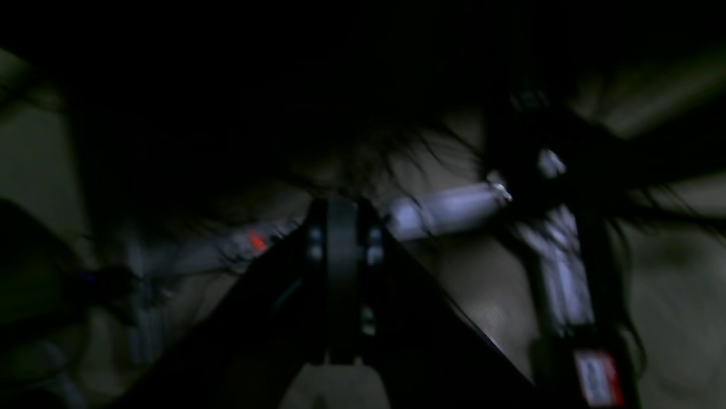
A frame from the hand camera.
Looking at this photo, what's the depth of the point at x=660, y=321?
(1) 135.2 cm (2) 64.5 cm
(2)
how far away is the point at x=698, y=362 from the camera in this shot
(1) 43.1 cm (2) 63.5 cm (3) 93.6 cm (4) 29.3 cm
(2)
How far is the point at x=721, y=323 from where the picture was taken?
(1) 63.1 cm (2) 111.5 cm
(1)
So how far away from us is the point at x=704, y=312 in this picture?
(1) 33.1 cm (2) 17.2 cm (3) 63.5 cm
(3)
